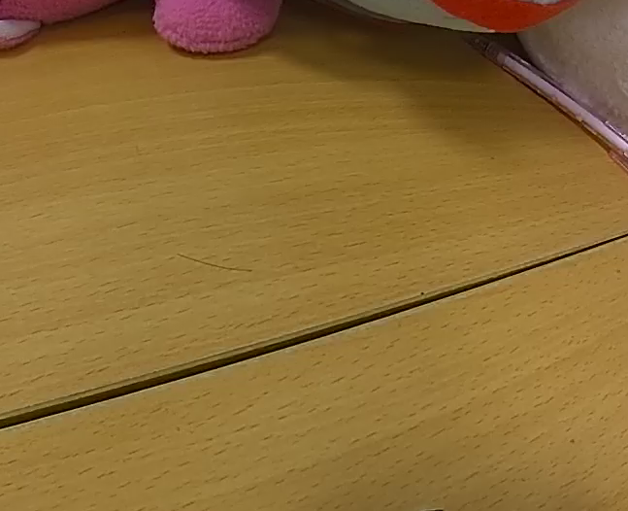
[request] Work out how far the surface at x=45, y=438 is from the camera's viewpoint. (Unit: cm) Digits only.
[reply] 11.2
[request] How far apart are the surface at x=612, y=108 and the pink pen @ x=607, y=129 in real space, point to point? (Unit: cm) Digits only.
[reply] 1.1
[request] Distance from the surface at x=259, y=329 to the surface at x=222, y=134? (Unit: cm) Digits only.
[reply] 8.2
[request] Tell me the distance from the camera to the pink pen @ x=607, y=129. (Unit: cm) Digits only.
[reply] 26.3
